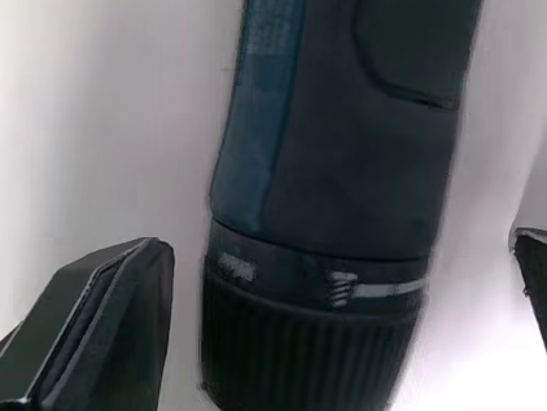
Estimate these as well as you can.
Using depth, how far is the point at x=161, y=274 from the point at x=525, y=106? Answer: About 8cm.
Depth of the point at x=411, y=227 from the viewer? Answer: About 8cm.
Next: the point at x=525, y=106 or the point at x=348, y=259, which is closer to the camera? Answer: The point at x=348, y=259.
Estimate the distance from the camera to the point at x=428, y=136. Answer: About 8cm.
